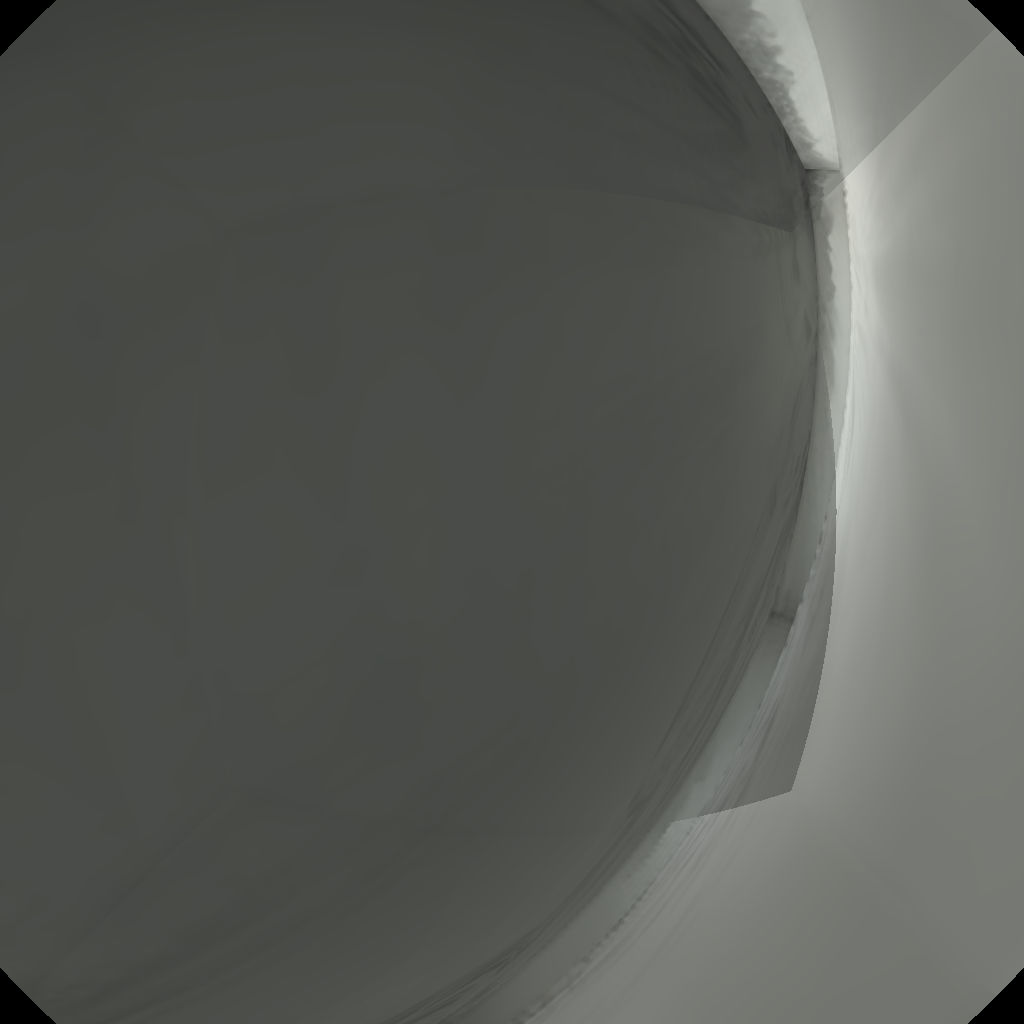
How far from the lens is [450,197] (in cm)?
12.8

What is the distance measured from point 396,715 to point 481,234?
21.9cm

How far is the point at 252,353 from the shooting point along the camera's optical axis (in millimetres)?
100

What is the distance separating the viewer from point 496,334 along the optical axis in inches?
6.49

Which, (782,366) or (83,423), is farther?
(782,366)

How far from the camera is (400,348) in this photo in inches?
5.34

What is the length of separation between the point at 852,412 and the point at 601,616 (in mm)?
671

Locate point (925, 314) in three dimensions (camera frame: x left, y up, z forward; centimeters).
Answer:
(-12.1, 5.8, 6.7)

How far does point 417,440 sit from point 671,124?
35.6cm

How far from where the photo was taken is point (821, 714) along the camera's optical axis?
0.360ft

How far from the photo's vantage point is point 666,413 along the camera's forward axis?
30.1 centimetres

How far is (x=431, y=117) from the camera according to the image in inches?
4.24

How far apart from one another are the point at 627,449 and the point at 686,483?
13.5cm

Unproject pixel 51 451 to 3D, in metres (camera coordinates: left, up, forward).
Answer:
(0.124, 0.016, 0.060)

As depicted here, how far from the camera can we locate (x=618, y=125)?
0.591 feet

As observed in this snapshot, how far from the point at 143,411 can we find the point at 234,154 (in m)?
0.082

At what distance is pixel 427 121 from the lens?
108mm

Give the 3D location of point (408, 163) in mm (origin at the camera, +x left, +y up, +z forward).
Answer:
(38, 129, 111)

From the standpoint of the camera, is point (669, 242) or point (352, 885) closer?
point (352, 885)

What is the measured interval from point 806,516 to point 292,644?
2381 mm

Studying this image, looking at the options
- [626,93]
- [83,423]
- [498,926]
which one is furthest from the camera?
[498,926]

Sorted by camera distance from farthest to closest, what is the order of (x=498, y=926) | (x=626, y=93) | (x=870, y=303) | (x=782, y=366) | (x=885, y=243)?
1. (x=782, y=366)
2. (x=498, y=926)
3. (x=870, y=303)
4. (x=626, y=93)
5. (x=885, y=243)
